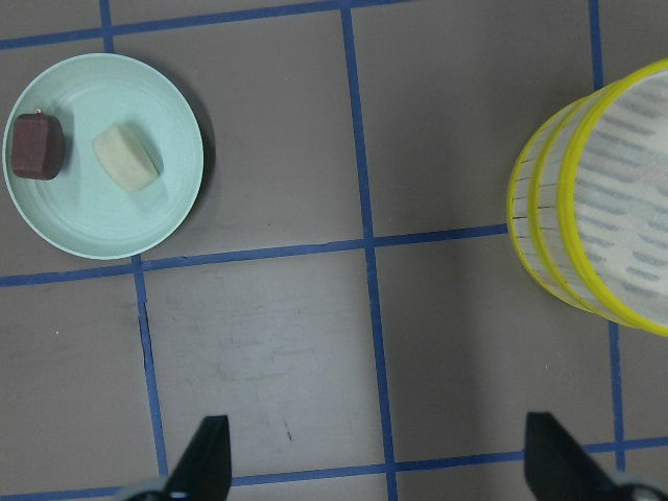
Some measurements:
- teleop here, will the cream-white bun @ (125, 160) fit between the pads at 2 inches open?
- yep
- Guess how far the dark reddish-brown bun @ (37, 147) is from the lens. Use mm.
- Looks like 452 millimeters.
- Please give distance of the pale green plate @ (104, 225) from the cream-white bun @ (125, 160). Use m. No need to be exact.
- Just about 0.08 meters.
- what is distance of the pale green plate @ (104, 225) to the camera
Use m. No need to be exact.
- I'd say 0.50 meters.
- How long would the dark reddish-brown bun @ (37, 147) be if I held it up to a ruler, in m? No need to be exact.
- My estimate is 0.06 meters.
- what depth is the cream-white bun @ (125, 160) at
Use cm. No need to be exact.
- 45 centimeters, roughly.
